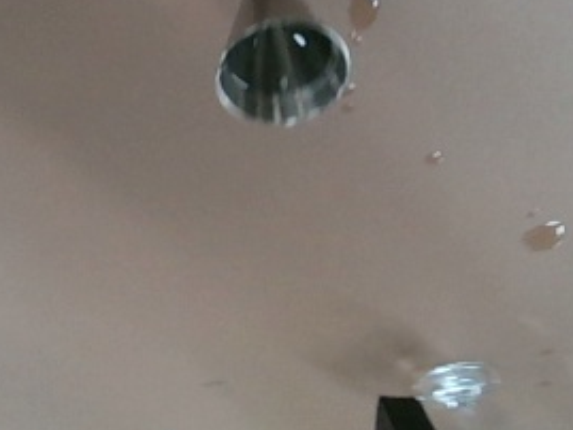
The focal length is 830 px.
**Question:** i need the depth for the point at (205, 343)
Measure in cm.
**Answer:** 62cm

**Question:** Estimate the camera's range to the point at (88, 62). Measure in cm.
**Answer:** 41cm

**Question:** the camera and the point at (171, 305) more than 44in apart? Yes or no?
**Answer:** no

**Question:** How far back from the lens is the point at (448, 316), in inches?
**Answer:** 25in

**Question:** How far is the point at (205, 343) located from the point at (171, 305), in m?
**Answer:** 0.06m

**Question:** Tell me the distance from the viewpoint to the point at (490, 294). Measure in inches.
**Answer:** 24in

